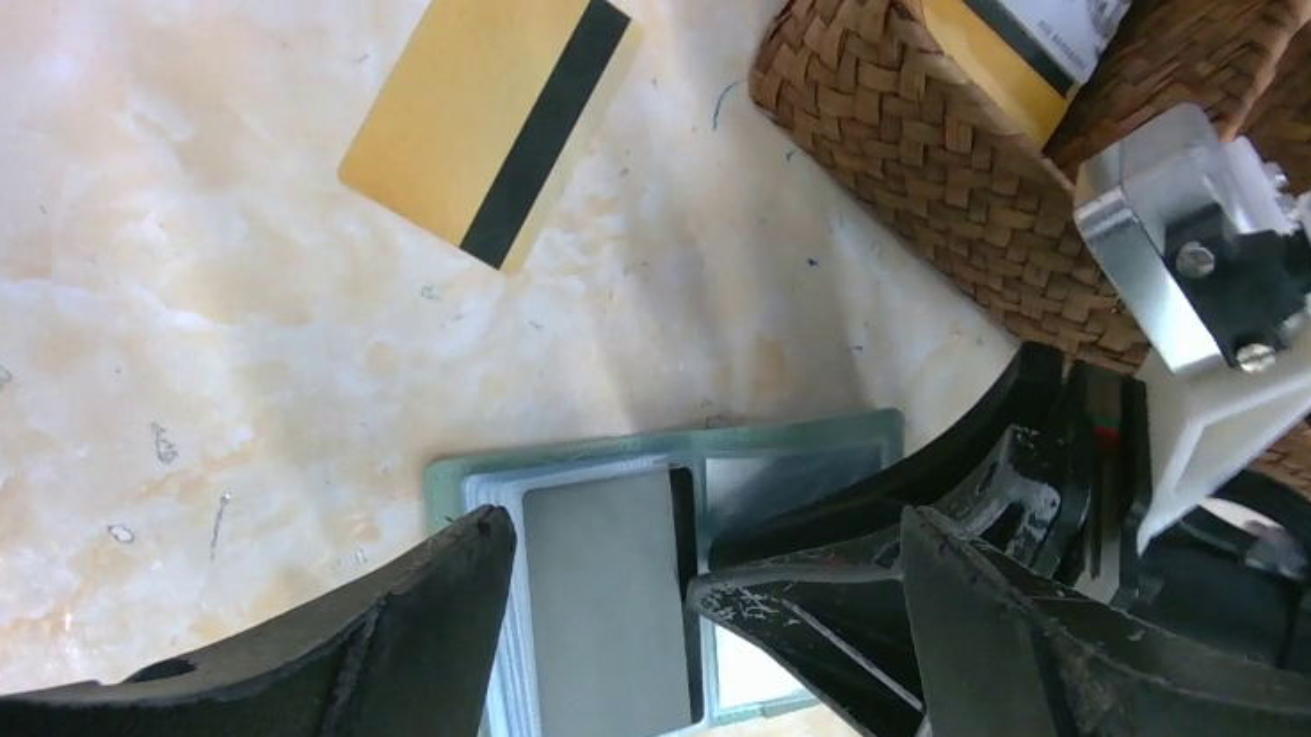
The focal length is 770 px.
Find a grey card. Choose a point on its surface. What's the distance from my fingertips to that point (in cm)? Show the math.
Where the fingertips would meet: pixel (704, 527), depth ≈ 14.9 cm
Grey card: pixel (600, 524), depth ≈ 23.9 cm
Forward = object depth - fingertip depth = 23.9 - 14.9 = 9.0 cm
Right of the fingertips ≈ -3.2 cm
Down from the fingertips ≈ 1.1 cm
Total distance = sqrt(forward^2 + right^2 + down^2) = sqrt(9.0^2 + (-3.2)^2 + 1.1^2) = 9.6 cm
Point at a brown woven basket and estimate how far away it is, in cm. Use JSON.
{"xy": [867, 93], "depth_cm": 20.8}
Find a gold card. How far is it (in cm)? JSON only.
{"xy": [511, 70], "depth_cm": 22.0}
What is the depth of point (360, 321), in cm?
21.3
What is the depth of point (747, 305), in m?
0.254
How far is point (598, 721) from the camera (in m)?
0.243
